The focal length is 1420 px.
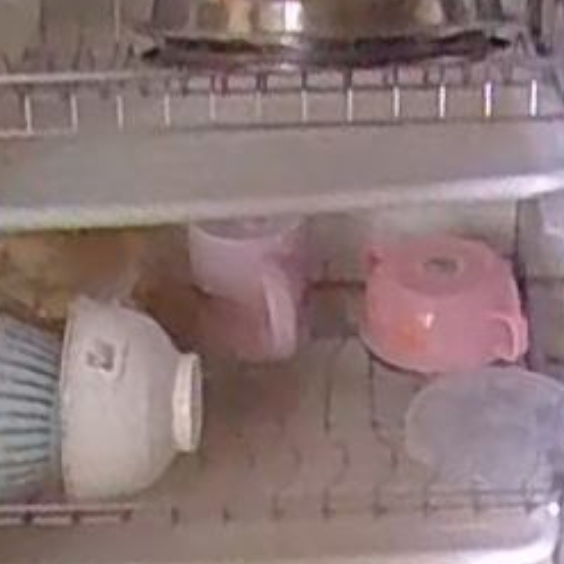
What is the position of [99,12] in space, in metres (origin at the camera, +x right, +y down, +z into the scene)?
(-0.107, -0.158, 0.855)

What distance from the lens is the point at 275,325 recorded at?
0.899 meters

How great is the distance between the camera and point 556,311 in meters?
1.003

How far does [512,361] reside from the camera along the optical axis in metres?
0.894

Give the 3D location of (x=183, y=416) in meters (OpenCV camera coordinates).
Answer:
(-0.056, 0.077, 0.808)

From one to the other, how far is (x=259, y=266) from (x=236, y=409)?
92 mm

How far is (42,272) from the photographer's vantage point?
0.921 meters

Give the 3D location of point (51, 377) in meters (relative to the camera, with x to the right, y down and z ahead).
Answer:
(-0.127, 0.053, 0.791)

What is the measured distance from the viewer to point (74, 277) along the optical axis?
922mm

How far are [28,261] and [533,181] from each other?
349 millimetres

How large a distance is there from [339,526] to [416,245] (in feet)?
0.734

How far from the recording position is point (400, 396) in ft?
2.918

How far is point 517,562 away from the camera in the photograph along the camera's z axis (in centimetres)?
82.3

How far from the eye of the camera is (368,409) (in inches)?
35.41

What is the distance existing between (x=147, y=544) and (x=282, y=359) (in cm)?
15.3

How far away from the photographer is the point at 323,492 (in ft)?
2.685
